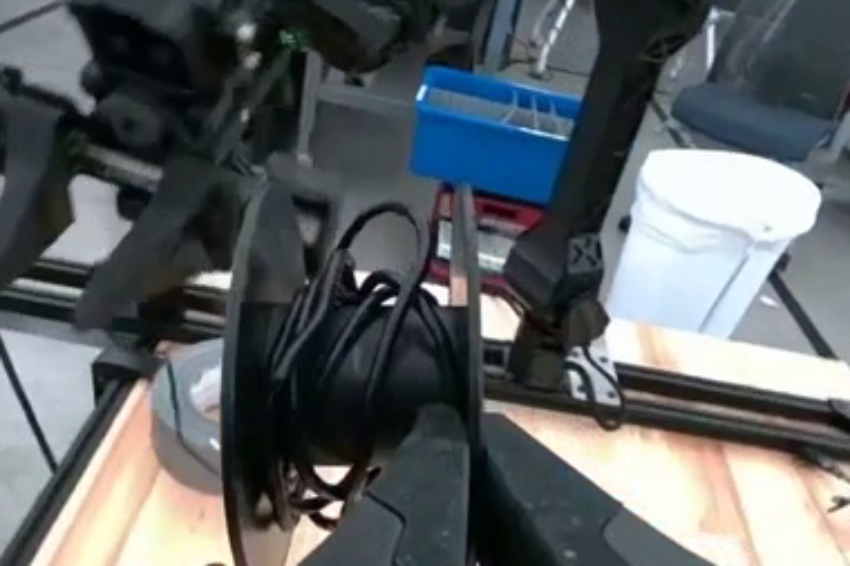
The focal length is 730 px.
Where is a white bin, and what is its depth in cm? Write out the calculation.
Pixel: (723, 206)
Opposite edges: (631, 223), (776, 260)
Size in the image = √((776 − 631)² + (260 − 223)²) = 150 px
Physical size ≈ 36.9 cm
Distance = focal length × physical size ÷ size in the image = 730 × 36.9 ÷ 150 = 179.6 cm
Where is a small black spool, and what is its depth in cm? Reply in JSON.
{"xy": [300, 421], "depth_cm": 11.8}
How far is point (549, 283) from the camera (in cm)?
62.6
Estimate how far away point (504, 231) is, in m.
2.240
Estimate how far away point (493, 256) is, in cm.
225.7
